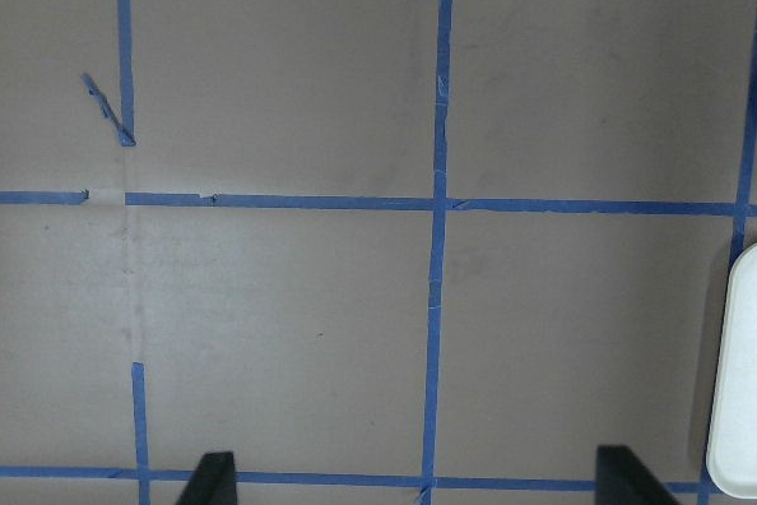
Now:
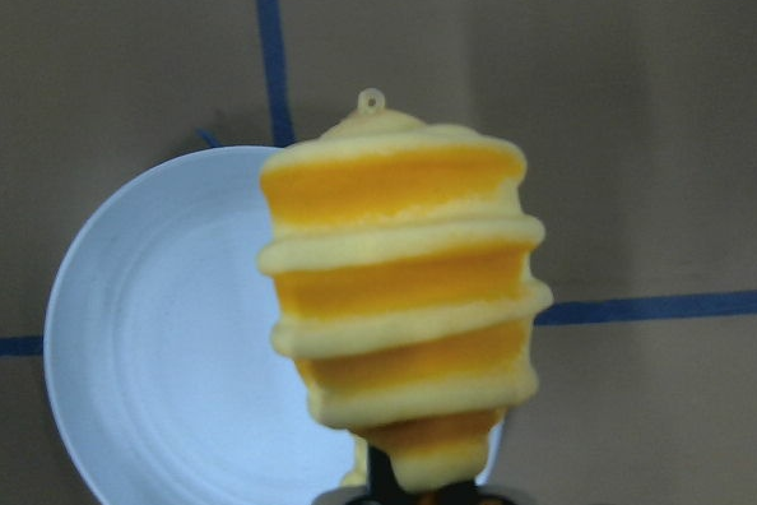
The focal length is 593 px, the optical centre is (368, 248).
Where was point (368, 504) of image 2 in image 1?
on the gripper
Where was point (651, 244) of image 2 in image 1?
[318, 169]
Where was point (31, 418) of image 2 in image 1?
out of view
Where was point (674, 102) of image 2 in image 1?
[332, 96]
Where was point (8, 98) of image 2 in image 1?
out of view
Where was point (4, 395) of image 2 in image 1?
out of view
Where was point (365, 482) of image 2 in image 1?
on the gripper
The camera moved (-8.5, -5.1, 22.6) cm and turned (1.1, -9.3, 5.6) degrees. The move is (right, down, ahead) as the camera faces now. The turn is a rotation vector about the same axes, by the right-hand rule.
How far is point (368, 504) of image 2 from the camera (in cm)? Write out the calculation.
Same point in image 1: it moves with the camera, so can't triangulate
Depth ≈ 11.6 cm
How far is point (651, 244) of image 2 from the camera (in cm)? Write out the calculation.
Same point in image 1: (318, 169)
Lens distortion: small
Corrected for the turn = (318, 169) rotated by (-1.1, 9.3, -5.6) degrees = (407, 181)
Parallax in x = 407 - 651 = -244 px
Pixels from centre = 407 - 368 = 39 px
Depth = (focal length × move right - pixels from centre × move ahead) / parallax = (593 × (-8.5) - 39 × 22.6) / (-244) = (-5040.5 - 881.4) / (-244) = -5921.9 / (-244) = 24.3 cm
